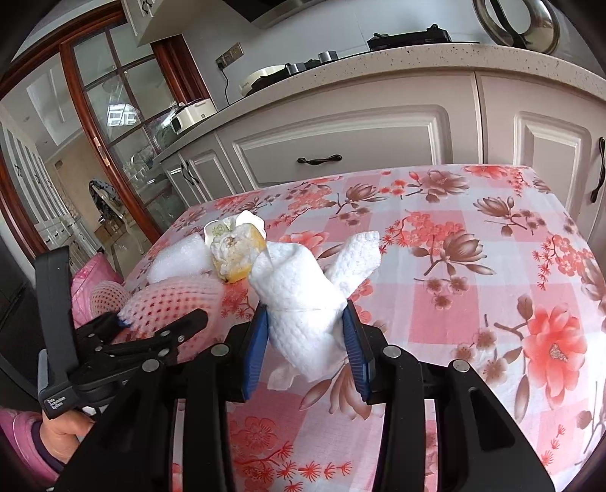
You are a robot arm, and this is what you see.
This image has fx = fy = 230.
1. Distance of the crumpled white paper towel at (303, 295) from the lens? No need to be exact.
About 0.11 metres.
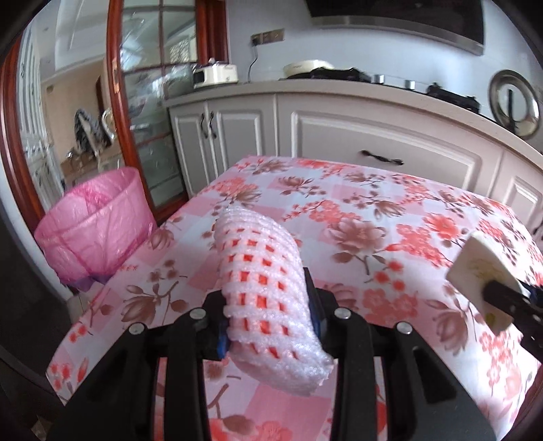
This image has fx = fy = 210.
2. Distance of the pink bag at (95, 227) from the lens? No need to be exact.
About 0.20 metres.
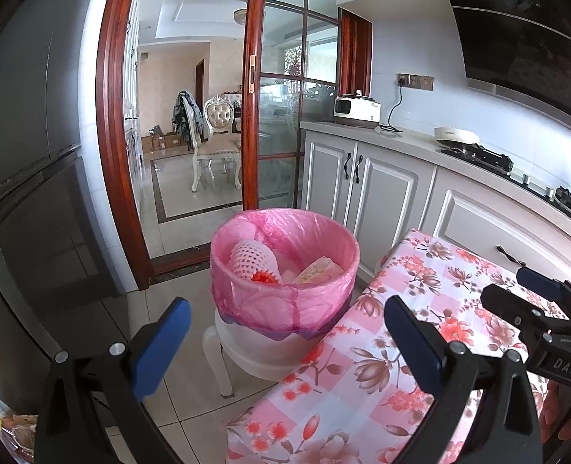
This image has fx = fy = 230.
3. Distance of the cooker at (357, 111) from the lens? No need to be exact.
About 1.11 metres.
